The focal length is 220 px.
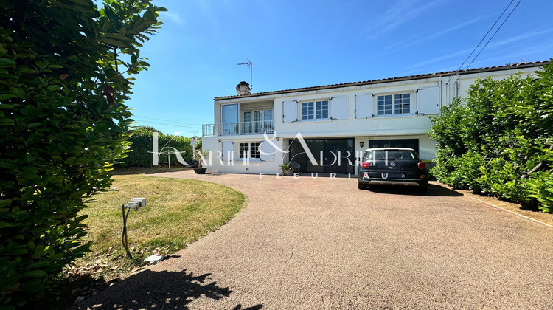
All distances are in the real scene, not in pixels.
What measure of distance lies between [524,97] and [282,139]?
10.8m

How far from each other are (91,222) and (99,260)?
180 cm

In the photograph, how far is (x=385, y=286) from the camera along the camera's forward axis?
2113 millimetres

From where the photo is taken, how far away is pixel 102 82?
80.6 inches

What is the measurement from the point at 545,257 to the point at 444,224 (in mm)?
1332

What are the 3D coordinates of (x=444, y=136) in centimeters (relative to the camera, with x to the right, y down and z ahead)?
(640, -71, 820)

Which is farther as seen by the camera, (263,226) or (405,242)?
(263,226)

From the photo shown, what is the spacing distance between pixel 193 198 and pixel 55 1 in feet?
17.4

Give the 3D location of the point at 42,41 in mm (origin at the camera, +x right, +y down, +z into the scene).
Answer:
(-1818, -879, 1678)

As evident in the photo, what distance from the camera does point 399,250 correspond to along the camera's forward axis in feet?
9.52

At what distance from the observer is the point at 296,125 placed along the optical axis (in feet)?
44.8

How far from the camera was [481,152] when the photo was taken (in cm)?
612

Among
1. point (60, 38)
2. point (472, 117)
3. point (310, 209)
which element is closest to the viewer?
point (60, 38)

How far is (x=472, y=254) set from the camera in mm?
2768

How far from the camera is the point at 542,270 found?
7.73ft

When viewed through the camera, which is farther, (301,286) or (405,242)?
(405,242)

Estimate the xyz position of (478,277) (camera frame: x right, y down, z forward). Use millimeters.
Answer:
(2115, 1275, 2258)

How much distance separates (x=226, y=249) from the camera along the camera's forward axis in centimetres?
297

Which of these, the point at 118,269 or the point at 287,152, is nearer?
the point at 118,269

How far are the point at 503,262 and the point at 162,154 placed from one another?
72.9ft

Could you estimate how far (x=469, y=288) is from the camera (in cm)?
207

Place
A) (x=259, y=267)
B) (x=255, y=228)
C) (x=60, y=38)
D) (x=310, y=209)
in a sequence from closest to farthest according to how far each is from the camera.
(x=60, y=38)
(x=259, y=267)
(x=255, y=228)
(x=310, y=209)

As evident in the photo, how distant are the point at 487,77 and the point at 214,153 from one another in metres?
14.2
